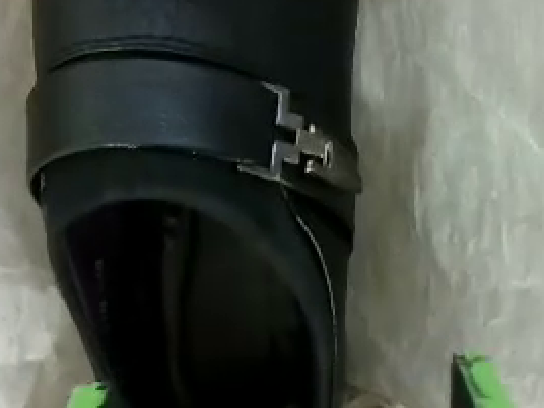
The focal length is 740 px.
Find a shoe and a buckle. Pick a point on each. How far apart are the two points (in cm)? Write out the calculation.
Shoe: pixel (189, 55), depth ≈ 17.3 cm
Buckle: pixel (301, 141), depth ≈ 18.0 cm
Difference in the image plane ≈ 3.3 cm
Depth difference = 18.0 − 17.3 = 0.7 cm
Straight-line distance = √(difference in the image plane² + depth difference²) = √(3.3² + 0.7²) = 3.4 cm
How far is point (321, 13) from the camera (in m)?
0.20
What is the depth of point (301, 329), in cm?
19.9
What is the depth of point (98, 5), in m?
0.17
